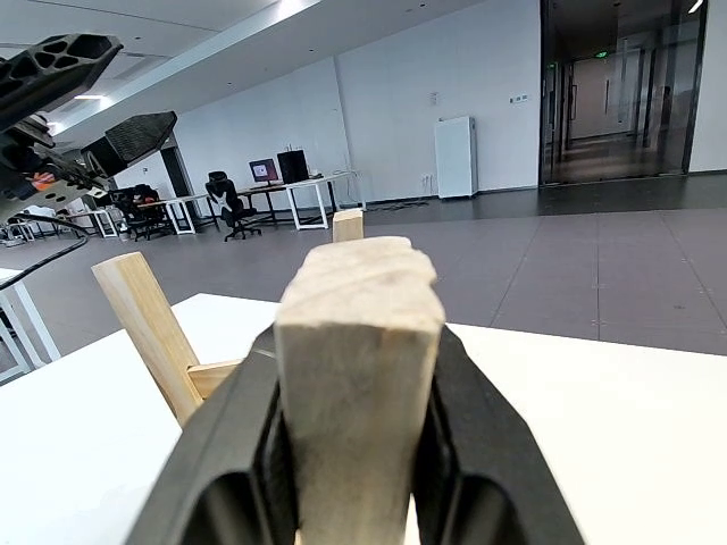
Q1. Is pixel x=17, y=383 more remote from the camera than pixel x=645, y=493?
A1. Yep

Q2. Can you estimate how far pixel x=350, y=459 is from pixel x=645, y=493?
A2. That's roughly 11 inches.

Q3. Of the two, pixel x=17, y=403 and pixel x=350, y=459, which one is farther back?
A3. It's pixel x=17, y=403.

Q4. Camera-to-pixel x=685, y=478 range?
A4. It's roughly 10 inches from the lens.

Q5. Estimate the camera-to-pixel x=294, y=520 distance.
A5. That's 3 inches.

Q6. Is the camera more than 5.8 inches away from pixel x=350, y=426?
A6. Nope

